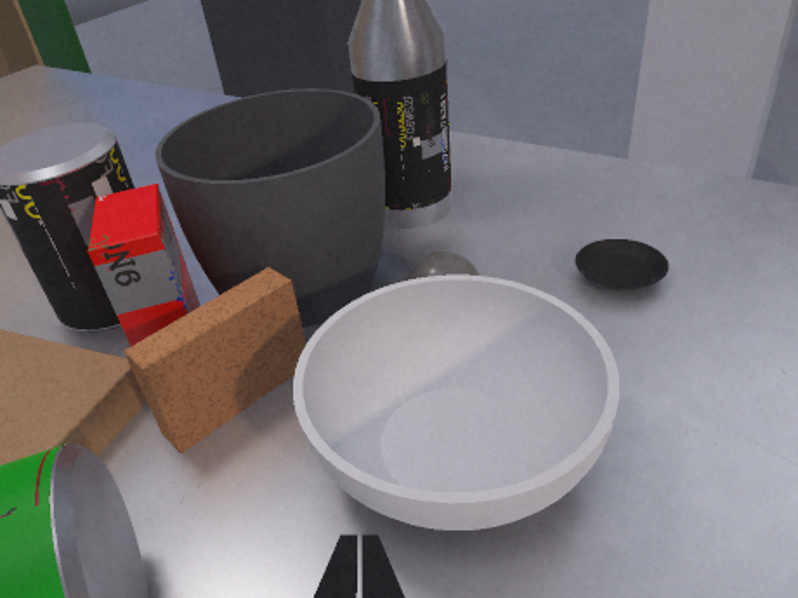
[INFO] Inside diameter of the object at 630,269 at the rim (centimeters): 4.8
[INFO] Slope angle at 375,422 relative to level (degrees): 35
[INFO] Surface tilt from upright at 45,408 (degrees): 90
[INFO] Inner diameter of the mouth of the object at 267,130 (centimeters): 11.9
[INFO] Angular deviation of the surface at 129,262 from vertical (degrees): 0
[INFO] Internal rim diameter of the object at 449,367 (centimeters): 12.4
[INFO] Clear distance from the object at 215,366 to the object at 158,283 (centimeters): 1.8
